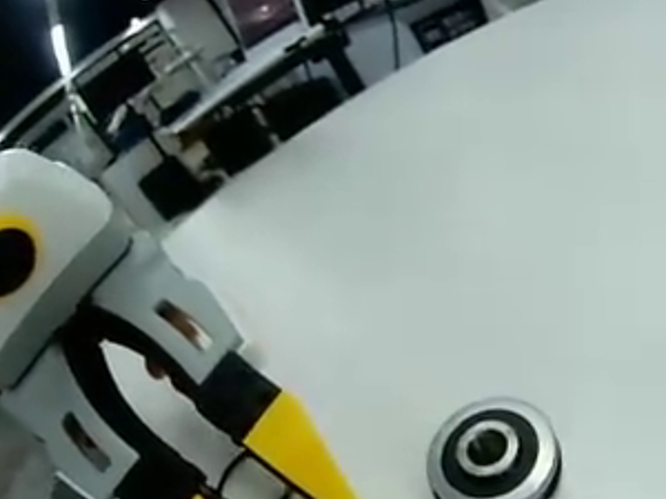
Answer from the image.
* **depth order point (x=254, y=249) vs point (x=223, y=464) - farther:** Point (x=254, y=249).
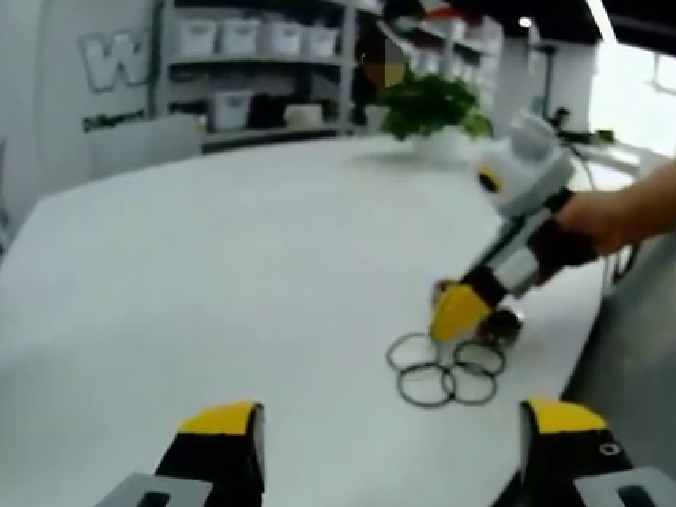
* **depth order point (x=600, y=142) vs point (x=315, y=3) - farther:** Point (x=600, y=142).
